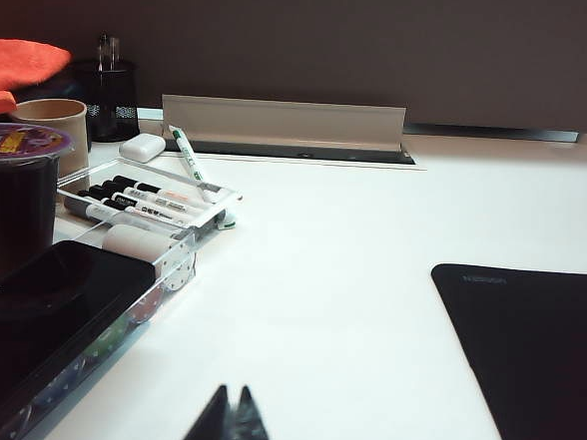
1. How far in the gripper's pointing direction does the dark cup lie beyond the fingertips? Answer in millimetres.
212 mm
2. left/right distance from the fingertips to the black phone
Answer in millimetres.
133 mm left
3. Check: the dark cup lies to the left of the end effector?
Yes
